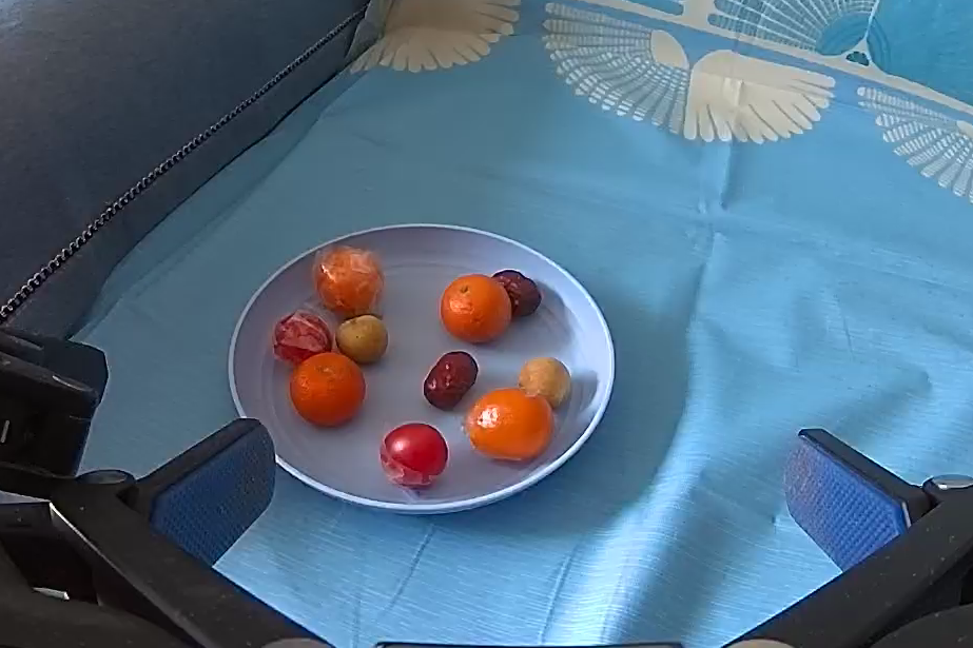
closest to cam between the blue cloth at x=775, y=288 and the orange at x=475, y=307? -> the orange
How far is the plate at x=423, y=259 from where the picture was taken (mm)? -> 467 mm
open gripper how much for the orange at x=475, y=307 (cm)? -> 3.9 cm
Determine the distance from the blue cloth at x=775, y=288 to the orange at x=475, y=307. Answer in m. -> 0.195 m
